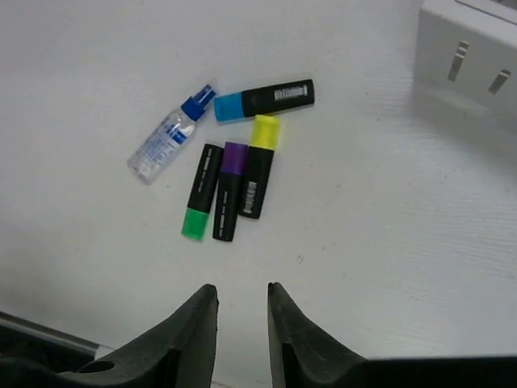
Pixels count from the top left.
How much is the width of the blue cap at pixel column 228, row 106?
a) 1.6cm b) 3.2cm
b
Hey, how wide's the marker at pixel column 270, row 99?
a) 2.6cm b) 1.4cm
a
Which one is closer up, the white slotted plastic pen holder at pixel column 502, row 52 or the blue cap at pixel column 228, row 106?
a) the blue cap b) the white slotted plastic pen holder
b
